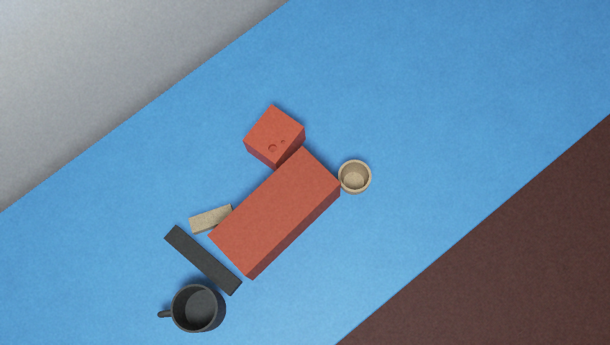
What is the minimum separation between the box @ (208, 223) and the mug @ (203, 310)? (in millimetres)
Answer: 100 mm
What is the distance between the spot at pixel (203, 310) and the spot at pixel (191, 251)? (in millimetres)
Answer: 108 mm
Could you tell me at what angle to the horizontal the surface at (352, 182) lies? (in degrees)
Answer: 0°
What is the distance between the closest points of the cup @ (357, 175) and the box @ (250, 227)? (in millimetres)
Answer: 7 mm
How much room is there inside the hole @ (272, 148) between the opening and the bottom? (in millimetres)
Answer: 12 mm
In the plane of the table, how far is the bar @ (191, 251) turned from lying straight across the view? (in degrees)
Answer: 40°
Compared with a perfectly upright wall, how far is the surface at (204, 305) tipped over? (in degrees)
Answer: 90°
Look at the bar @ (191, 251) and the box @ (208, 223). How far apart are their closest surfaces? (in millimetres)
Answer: 8 mm
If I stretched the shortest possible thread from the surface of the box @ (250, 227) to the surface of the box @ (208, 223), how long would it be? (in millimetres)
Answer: 7 mm
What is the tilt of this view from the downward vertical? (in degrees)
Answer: 15°
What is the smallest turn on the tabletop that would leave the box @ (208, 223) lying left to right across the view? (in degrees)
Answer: 19°
